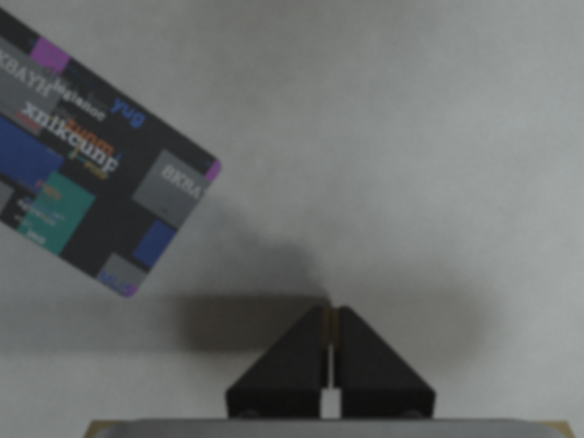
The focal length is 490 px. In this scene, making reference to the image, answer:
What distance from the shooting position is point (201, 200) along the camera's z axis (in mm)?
150

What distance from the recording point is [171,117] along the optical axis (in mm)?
143

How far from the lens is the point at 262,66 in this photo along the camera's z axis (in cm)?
13.7

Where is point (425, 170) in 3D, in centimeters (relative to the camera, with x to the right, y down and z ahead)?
(3.9, -1.4, 14.2)

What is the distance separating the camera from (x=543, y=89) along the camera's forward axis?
133 millimetres

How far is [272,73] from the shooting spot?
0.449 feet

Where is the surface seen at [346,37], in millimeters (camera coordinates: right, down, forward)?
(15, -50, 133)

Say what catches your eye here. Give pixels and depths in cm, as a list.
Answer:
- card (38, 140): 14.7 cm

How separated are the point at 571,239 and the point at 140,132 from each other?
13.2 centimetres

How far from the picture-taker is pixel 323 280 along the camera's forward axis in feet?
0.509

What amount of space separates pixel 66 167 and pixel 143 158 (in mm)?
22

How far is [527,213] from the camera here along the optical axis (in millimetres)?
144

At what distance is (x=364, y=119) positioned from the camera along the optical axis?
5.47 inches
